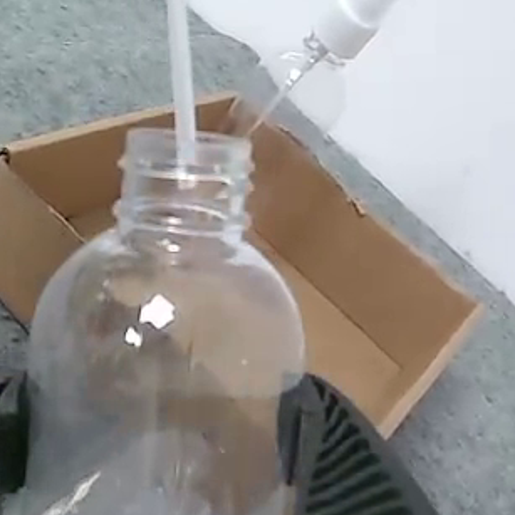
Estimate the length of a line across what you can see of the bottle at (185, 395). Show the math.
Actual size ~ 4.0 cm
Endpoints: (29, 376), (277, 407)
Size in the image = sqrt((277 - 29)**2 + (407 - 376)**2) = 250 px
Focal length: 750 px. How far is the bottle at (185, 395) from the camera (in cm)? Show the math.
Depth = focal length * actual size / size in the image = 750 * 4.0 / 250 = 12.0 cm
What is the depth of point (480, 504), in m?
0.332
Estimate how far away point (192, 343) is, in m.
0.115
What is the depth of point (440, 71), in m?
0.468
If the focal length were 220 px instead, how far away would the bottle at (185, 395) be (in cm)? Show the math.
Depth = focal length * actual size / size in the image = 220 * 4.0 / 250 = 3.5 cm
